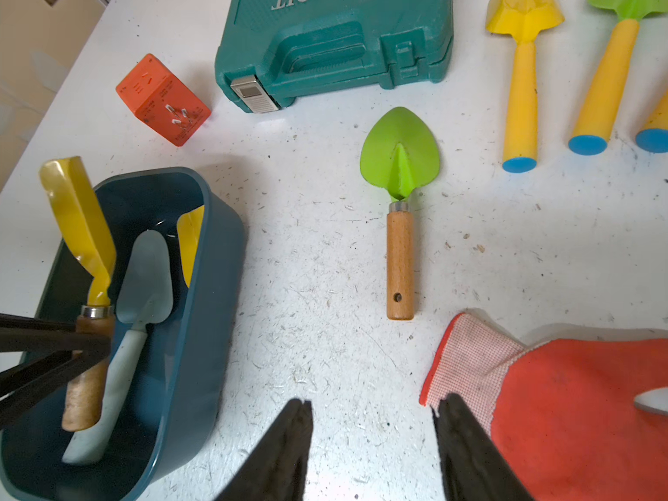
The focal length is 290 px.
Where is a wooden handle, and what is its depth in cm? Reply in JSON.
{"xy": [400, 218], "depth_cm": 22.9}
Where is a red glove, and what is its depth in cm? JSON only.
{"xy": [598, 456], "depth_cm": 17.0}
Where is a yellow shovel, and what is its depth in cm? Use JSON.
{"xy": [77, 211], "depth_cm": 20.2}
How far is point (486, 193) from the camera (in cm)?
24.7
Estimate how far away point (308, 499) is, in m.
0.218
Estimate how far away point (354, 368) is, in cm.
23.5
